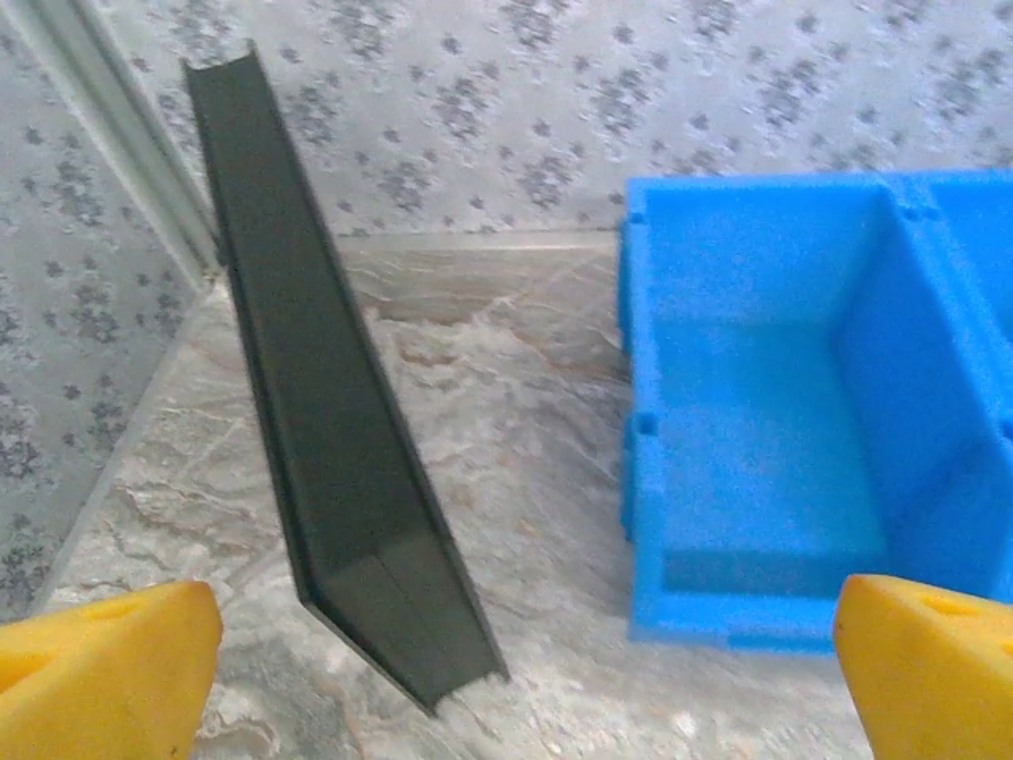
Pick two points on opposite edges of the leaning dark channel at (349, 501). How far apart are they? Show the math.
Physical size ≈ 31.9 cm
Edge pixels: (196, 124), (435, 712)
Size in the image = √((435 - 196)² + (712 - 124)²) = 635 px
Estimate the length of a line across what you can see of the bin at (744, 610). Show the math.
Physical size ≈ 25.1 cm
Edge pixels: (815, 176), (815, 653)
Size in the image = 653 - 176 = 477 px
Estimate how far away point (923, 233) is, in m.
0.314
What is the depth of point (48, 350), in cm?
42.0
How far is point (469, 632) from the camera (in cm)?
24.4
